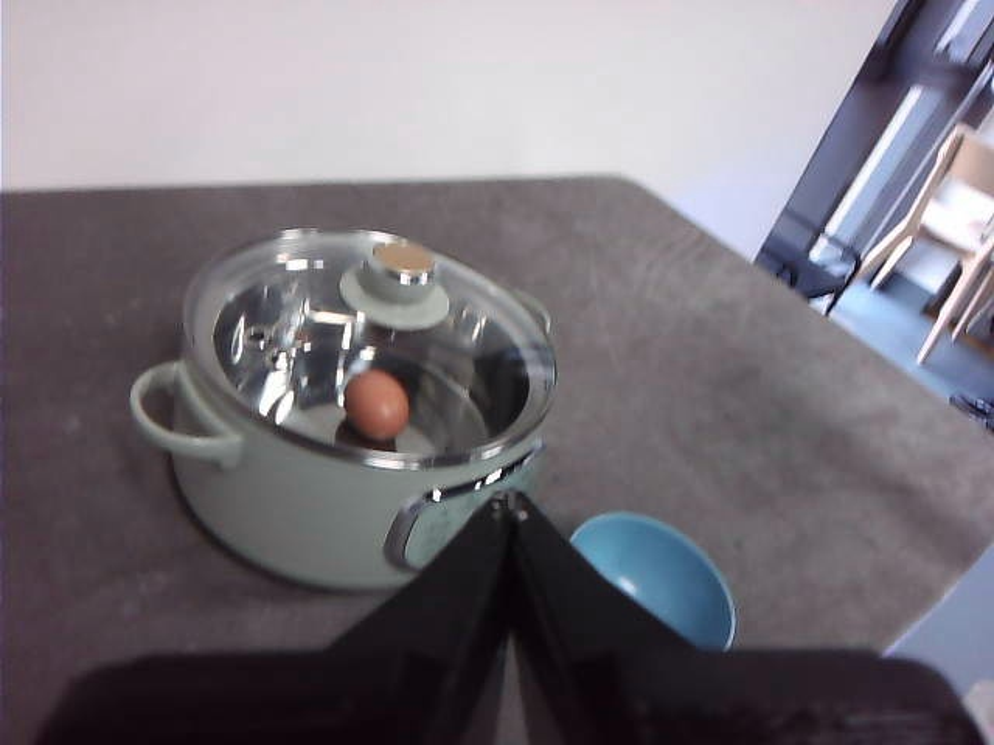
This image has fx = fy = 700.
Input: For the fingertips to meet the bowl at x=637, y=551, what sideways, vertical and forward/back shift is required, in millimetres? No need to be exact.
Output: right 92 mm / down 226 mm / forward 315 mm
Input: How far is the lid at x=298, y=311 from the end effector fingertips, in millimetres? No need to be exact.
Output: about 421 mm
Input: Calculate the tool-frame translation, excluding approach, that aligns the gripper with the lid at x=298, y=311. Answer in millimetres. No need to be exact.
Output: left 154 mm / down 67 mm
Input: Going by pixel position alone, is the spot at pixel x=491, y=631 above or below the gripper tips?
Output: below
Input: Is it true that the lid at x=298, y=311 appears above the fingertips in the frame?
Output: yes
